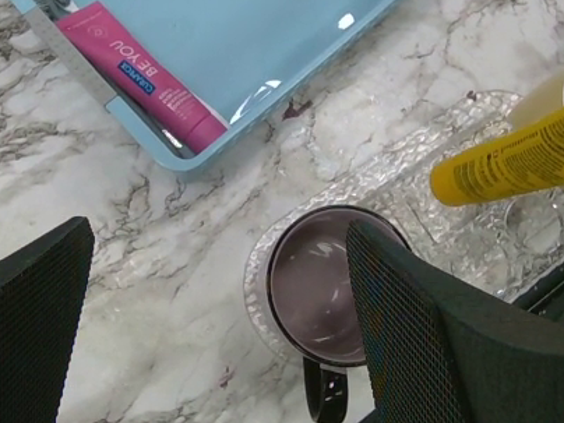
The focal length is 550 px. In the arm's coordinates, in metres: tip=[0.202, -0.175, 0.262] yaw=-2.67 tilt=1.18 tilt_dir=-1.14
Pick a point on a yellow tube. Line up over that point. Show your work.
Yellow tube: pixel (540, 155)
Going straight down, the gripper lands at: (199, 294)
Offset right in the image ≈ 0.138 m
Offset up in the image ≈ 0.045 m
Image right, in the arm's axes = (cos(yaw), sin(yaw)) = (cos(-2.67), sin(-2.67)) = (-0.891, -0.454)
Image up, in the arm's axes = (-sin(yaw), cos(yaw)) = (0.454, -0.891)
Move = offset right * image right + offset up * image up = 0.138 * (-0.891, -0.454) + 0.045 * (0.454, -0.891) = (-0.103, -0.103) m
Goal = tip + move = (0.202, -0.175) + (-0.103, -0.103) = (0.099, -0.278) m
Distance to move = sqrt((-0.103)^2 + (-0.103)^2) = 0.146 m
Lined up already (within 0.02 m)? 0.146 >= 0.02, so no
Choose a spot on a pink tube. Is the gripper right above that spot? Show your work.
Pink tube: pixel (94, 30)
Going straight down, the gripper lands at: (199, 294)
Offset right in the image ≈ -0.083 m
Offset up in the image ≈ 0.186 m
Image right, in the arm's axes = (cos(yaw), sin(yaw)) = (cos(-2.67), sin(-2.67)) = (-0.891, -0.454)
Image up, in the arm's axes = (-sin(yaw), cos(yaw)) = (0.454, -0.891)
Move = offset right * image right + offset up * image up = -0.083 * (-0.891, -0.454) + 0.186 * (0.454, -0.891) = (0.158, -0.128) m
Goal = tip + move = (0.202, -0.175) + (0.158, -0.128) = (0.360, -0.303) m
Distance to move = sqrt(0.158^2 + (-0.128)^2) = 0.203 m
Lined up (within 0.02 m)? 0.203 >= 0.02, so no
